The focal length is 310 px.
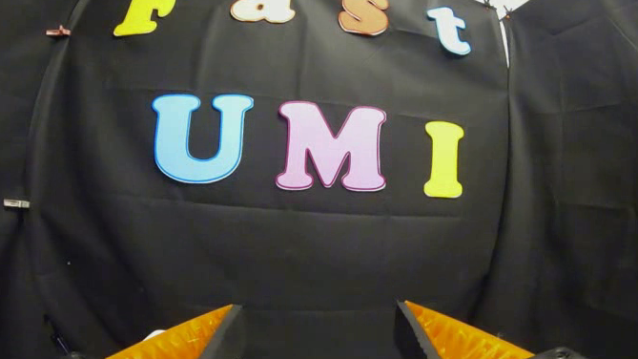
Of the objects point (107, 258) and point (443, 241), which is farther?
point (443, 241)

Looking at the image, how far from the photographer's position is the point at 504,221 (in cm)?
105.9

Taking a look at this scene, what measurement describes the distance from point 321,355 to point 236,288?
0.41m

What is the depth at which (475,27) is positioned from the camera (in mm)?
1169

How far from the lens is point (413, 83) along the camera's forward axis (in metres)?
1.06

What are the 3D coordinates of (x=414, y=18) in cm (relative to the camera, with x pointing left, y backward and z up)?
(-40.0, -111.3, 77.9)

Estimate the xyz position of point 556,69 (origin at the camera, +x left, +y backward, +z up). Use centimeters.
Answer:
(-93.5, -89.4, 49.9)

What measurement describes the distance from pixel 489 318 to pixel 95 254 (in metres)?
1.47

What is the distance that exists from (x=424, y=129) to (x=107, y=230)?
3.684 feet

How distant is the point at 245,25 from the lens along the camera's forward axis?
0.98 meters

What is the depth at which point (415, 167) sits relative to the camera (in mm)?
1003

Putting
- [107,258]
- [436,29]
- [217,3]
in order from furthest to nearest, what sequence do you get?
[436,29] → [217,3] → [107,258]

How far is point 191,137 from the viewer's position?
88.6 cm

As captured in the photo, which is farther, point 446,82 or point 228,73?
point 446,82

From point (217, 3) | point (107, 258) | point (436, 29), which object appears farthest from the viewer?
point (436, 29)

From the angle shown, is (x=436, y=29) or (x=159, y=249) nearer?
(x=159, y=249)

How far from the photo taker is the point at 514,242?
100.5 cm

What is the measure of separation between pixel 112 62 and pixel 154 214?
0.66 m

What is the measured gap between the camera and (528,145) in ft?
3.38

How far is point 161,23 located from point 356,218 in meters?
1.07

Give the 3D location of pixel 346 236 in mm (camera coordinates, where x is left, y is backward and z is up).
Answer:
(-83, -926, -196)

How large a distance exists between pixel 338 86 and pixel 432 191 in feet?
1.69

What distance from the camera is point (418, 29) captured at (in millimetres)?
1105
